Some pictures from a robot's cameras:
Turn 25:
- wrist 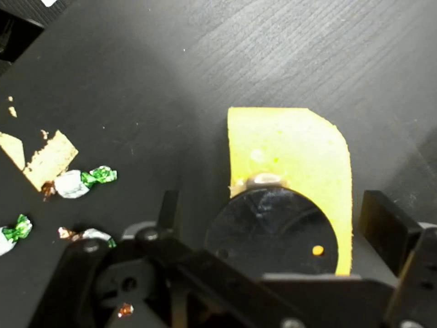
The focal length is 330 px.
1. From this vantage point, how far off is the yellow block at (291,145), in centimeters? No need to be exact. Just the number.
20
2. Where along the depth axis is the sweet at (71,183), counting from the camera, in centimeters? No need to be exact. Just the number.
25
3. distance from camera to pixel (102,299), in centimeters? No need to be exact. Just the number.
11
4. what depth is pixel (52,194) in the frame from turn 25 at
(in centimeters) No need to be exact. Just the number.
26
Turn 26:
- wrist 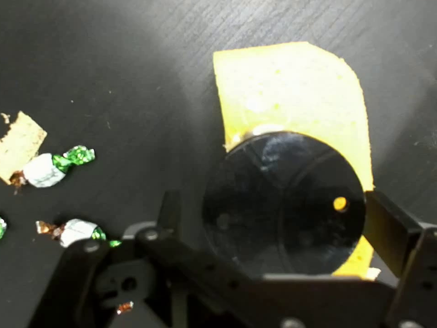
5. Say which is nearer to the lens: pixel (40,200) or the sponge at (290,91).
sponge at (290,91)
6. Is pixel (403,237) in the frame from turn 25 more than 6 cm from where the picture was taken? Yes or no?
yes
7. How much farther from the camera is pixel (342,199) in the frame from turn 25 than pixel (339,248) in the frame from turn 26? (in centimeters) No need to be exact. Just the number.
6
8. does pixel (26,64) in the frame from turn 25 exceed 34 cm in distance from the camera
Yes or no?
no
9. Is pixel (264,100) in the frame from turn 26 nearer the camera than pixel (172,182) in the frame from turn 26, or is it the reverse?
pixel (264,100) in the frame from turn 26
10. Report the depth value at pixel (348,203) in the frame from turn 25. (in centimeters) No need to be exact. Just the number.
20
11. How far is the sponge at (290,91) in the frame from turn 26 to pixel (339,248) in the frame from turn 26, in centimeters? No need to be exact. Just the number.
8
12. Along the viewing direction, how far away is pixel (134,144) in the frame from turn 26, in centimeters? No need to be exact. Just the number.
23
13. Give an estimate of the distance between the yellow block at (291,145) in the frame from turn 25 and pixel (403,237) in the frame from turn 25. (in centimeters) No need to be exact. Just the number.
9
